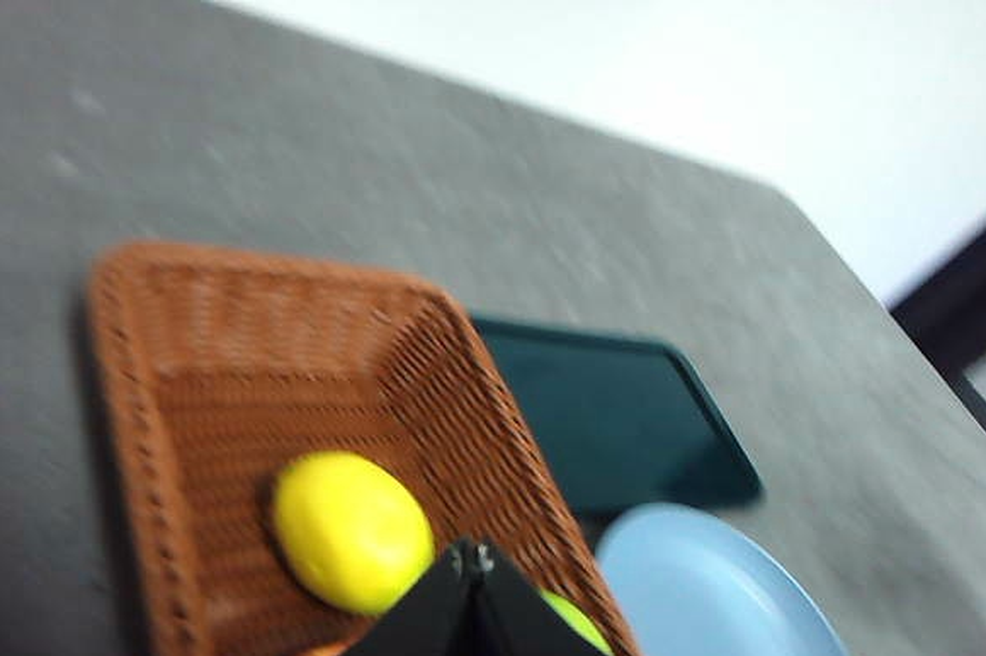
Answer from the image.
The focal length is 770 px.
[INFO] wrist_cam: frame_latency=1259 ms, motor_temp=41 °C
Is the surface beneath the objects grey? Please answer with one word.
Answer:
Yes
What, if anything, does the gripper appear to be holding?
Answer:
Nothing visibly held
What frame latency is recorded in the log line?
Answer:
The recorded frame latency is 1259 ms.
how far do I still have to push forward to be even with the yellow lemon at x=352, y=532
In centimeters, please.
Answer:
For the fingertips to be even with the yellow lemon at x=352, y=532, the arm must advance 16.5 centimeters.
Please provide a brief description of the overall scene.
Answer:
A brown woven basket containing a yellow, lemon-like object rests on a grey surface, with parts of a green item and an orange item also visible near the bottom of the image. Beside the basket are a dark teal tray and a light blue dish. The dark tips of a gripper appear at the bottom edge, and the image is somewhat blurred.
